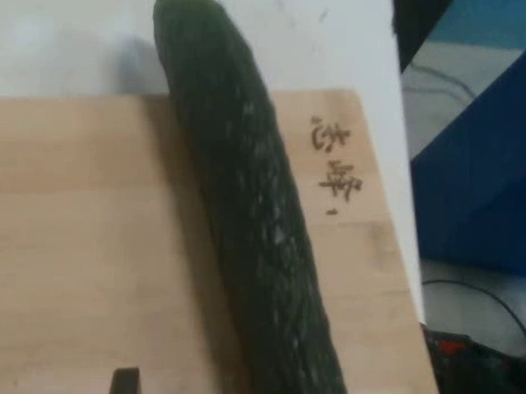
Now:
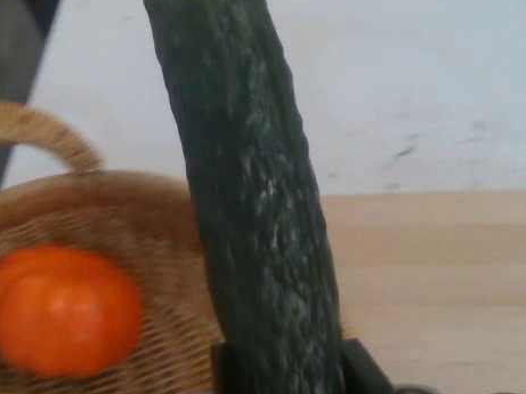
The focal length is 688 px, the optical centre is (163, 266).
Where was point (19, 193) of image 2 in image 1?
out of view
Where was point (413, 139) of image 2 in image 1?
out of view
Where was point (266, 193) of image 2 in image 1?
moved
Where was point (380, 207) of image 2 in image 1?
out of view
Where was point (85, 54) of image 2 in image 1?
out of view
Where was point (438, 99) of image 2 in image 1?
out of view
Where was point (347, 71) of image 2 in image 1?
out of view
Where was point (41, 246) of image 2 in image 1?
out of view
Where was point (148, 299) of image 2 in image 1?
out of view
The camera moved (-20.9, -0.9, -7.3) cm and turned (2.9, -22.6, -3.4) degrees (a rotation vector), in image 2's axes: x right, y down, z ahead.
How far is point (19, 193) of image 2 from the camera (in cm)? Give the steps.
Match in image 1: out of view, so can't triangulate
Depth ≈ 35.0 cm
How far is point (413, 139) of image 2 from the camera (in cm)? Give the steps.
Match in image 1: out of view, so can't triangulate
Depth ≈ 41.5 cm
